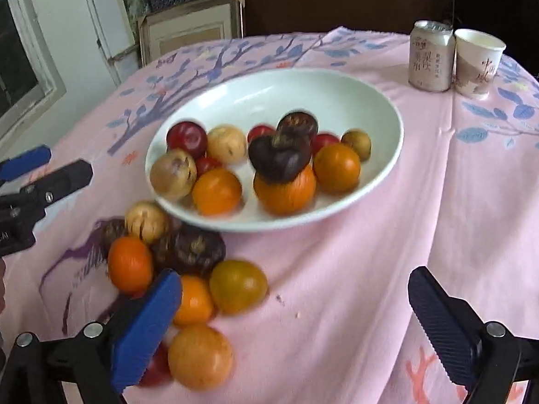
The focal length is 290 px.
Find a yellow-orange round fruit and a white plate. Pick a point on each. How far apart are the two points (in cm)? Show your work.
Yellow-orange round fruit: pixel (280, 199), depth ≈ 20.2 cm
White plate: pixel (341, 102), depth ≈ 32.1 cm
Difference across the image ≈ 12.8 cm
Depth difference = 32.1 - 20.2 = 11.9 cm
Total distance = √(difference across the image² + depth difference²) = √(12.8² + 11.9²) = 17.5 cm
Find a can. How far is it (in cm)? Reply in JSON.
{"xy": [431, 39], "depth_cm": 29.4}
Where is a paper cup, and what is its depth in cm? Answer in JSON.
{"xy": [477, 50], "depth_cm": 26.5}
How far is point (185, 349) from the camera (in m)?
0.138
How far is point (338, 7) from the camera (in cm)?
94.9
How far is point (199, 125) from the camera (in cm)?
23.9
